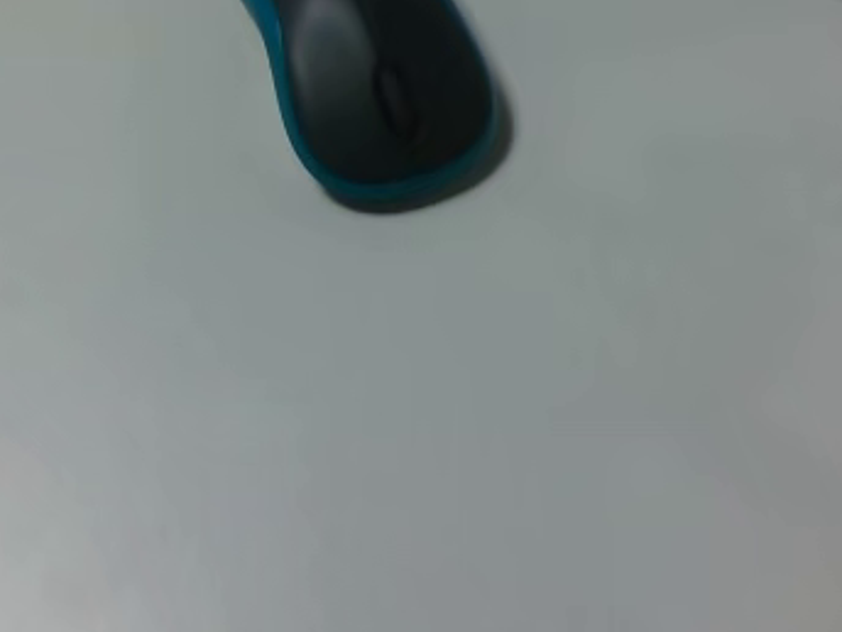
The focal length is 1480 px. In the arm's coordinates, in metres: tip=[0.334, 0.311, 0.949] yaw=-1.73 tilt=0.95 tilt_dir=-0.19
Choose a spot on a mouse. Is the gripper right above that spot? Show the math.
Mouse: at (365, 55)
Going straight down, the gripper lands: below the picture
Error right in the picture: about -0.007 m
Error up in the picture: about 0.193 m
Picture right, in the arm's axes = (cos(yaw), sin(yaw)) = (cos(-1.73), sin(-1.73)) = (-0.159, -0.987)
Picture up, in the arm's axes = (-sin(yaw), cos(yaw)) = (0.987, -0.159)
Move = error right * picture right + error up * picture up = -0.007 * (-0.159, -0.987) + 0.193 * (0.987, -0.159) = (0.192, -0.024) m
Goal = tip + move = (0.334, 0.311) + (0.192, -0.024) = (0.526, 0.287) m
Distance to move = sqrt(0.192^2 + (-0.024)^2) = 0.193 m
Lined up (within 0.02 m)? 0.193 >= 0.02, so no
